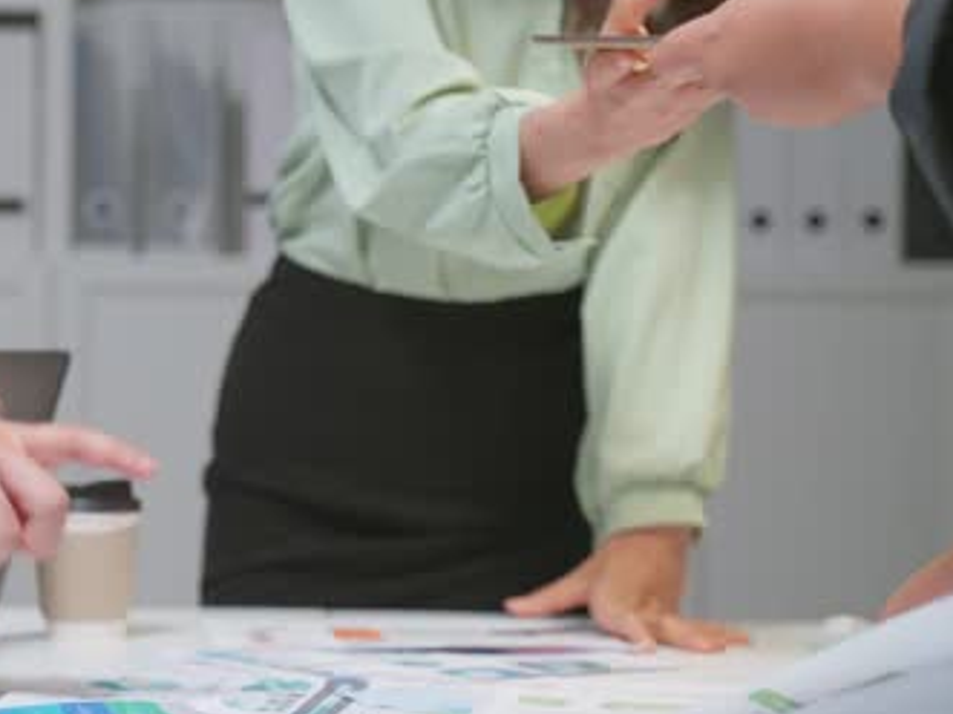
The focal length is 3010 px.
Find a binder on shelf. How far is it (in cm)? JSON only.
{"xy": [107, 128], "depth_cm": 371.1}
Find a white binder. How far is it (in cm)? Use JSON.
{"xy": [185, 133], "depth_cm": 368.8}
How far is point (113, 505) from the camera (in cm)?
233.3
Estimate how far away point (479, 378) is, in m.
2.57
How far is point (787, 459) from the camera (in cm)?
365.9
